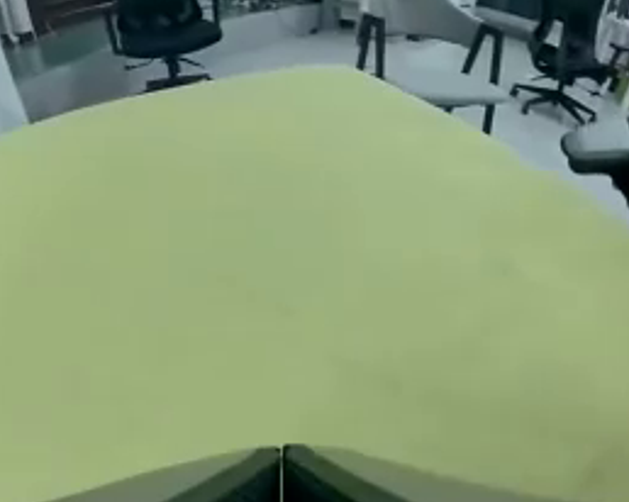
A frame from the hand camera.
**Question:** Based on this photo, what's the distance between the tablecloth located at (x=237, y=274) and the spot at (x=179, y=330)?
**Answer:** Somewhere around 0.041 meters.

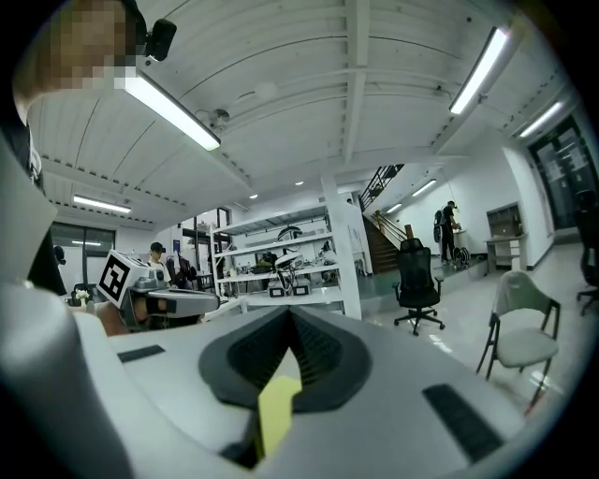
**Question:** Based on this photo, what's the distance between the spot at (x=191, y=194) and the spot at (x=377, y=279)?
**Answer:** Somewhere around 4.816 meters.

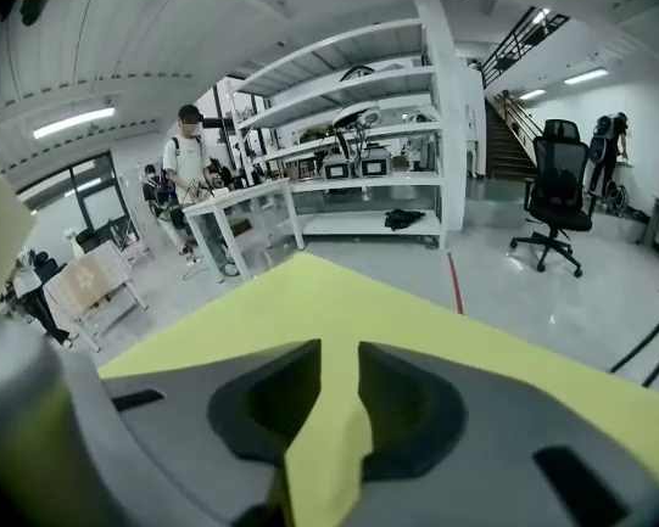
**Question:** Based on this photo, what's the distance between the spot at (x=240, y=338) and the spot at (x=461, y=334)?
**Answer:** Somewhere around 0.239 meters.

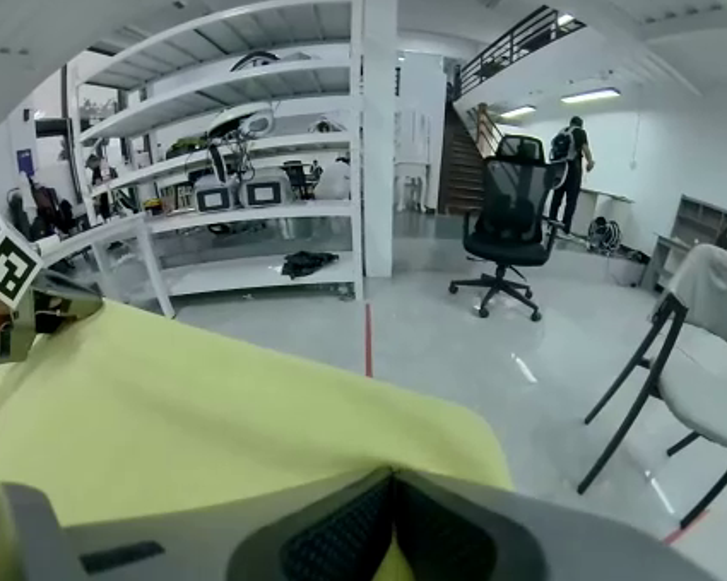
**Question:** Based on this photo, what's the distance between the spot at (x=551, y=366) and the spot at (x=170, y=287)?
**Answer:** Somewhere around 2.591 meters.

